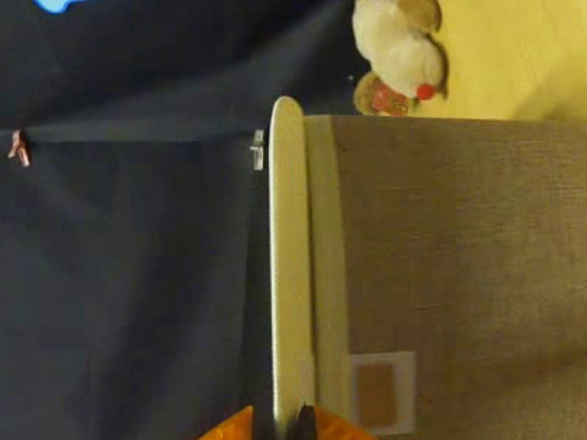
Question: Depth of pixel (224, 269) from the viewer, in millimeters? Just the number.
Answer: 1086

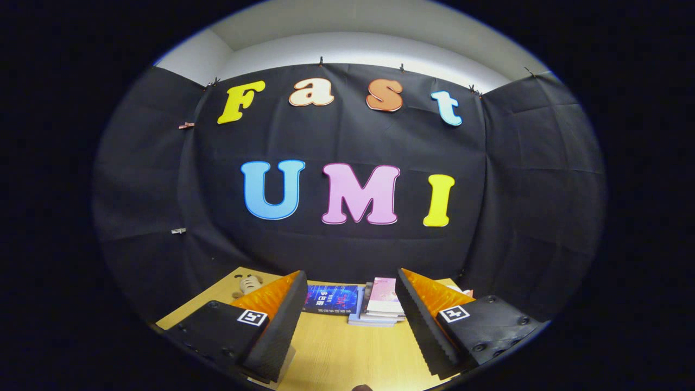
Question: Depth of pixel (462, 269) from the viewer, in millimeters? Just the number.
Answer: 877

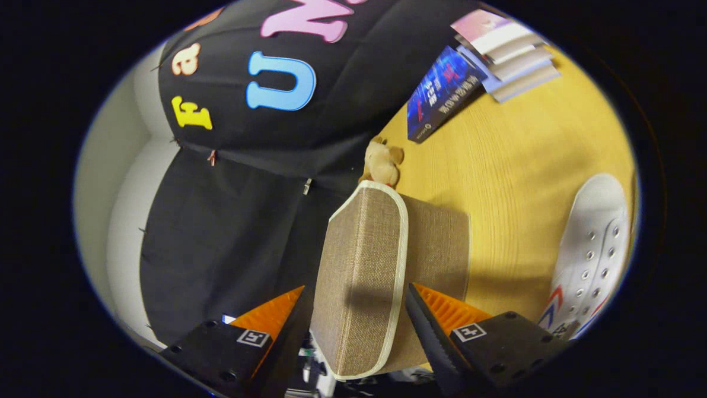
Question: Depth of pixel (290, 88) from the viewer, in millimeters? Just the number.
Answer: 634

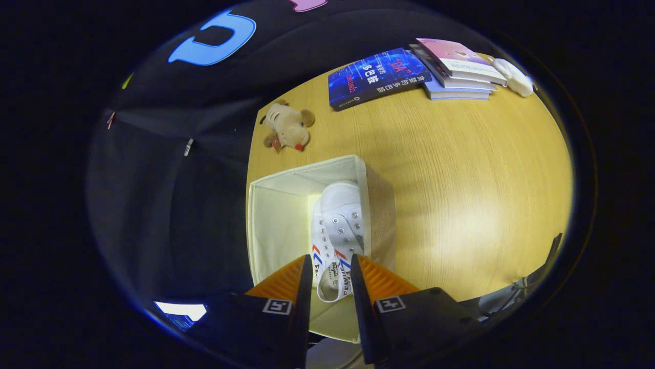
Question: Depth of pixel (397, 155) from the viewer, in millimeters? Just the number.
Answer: 308

